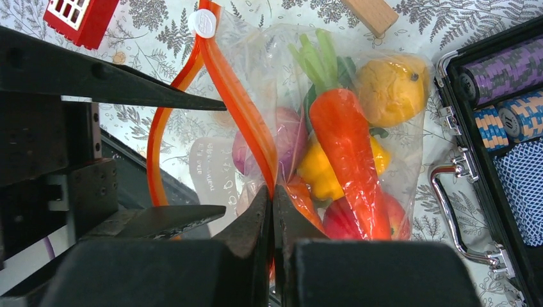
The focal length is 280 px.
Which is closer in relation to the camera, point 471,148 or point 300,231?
point 300,231

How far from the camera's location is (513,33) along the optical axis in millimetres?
234

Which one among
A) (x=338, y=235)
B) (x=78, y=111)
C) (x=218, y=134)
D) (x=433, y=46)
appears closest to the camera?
(x=78, y=111)

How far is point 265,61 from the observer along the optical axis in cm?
30.3

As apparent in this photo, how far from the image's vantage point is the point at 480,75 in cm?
23.4

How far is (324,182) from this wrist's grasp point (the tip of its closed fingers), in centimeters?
9.7

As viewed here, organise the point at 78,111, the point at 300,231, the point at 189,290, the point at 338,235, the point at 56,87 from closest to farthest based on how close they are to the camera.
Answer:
the point at 189,290, the point at 300,231, the point at 56,87, the point at 78,111, the point at 338,235

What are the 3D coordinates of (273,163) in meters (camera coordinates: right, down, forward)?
(0.000, 0.003, 0.132)

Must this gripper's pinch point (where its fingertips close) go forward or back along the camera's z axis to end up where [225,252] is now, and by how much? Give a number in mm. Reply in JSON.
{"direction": "back", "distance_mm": 114}

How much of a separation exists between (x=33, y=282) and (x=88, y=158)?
82mm

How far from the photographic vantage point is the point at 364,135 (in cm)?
21.3

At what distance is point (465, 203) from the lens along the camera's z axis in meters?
0.29

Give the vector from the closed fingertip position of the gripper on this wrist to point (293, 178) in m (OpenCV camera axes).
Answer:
(0.017, 0.000, 0.089)

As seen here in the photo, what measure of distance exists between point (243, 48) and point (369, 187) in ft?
0.68

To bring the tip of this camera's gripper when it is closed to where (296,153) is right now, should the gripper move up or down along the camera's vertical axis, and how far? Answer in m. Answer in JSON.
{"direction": "up", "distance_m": 0.021}

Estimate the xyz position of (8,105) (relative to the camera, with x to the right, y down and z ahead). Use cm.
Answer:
(-10.9, -2.1, 11.2)

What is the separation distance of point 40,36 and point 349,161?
0.48 metres

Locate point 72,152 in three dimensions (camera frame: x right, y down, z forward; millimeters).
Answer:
(-131, -3, 178)

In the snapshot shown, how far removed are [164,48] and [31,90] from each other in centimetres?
27.8

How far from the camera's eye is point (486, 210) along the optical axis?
0.26m

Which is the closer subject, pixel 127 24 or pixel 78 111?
pixel 78 111

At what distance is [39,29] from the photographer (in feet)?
1.32

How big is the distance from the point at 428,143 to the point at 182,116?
0.29 meters

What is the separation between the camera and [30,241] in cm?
14.2

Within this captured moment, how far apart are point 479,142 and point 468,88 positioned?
0.05 meters

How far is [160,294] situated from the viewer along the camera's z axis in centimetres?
3.0
